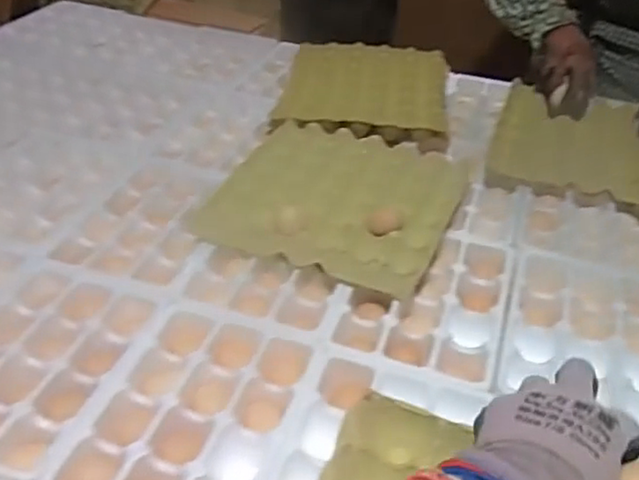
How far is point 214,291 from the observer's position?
738mm

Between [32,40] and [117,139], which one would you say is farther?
[32,40]

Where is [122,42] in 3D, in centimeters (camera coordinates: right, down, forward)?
(-40.0, -40.2, 129.0)

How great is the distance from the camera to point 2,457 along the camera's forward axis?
59.0cm

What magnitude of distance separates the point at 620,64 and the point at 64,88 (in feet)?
3.26

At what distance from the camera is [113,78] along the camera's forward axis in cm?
116.6

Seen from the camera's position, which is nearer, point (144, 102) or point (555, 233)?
point (555, 233)

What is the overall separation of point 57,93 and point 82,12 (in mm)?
362

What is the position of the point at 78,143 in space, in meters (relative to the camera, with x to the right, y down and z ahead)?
(-0.379, -0.152, 0.999)

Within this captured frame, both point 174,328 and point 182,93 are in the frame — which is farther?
point 182,93

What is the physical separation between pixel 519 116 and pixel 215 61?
0.61 metres

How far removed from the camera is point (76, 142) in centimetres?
100.3

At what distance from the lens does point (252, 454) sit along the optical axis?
0.58 metres

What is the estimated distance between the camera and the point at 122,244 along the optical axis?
81.0cm

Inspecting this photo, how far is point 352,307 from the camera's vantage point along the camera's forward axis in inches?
29.02

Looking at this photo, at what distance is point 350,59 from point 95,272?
2.073 ft

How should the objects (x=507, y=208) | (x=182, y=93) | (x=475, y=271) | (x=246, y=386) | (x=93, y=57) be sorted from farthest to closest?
(x=93, y=57) → (x=182, y=93) → (x=507, y=208) → (x=475, y=271) → (x=246, y=386)

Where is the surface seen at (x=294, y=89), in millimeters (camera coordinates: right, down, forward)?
(-41, -254, 1060)

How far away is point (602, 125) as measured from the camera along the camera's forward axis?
0.98 metres

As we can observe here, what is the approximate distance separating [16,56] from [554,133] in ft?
3.34

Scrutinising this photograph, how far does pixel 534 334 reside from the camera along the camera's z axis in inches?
27.41

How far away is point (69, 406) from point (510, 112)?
0.77 metres

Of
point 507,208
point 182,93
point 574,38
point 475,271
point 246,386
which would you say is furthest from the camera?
point 182,93
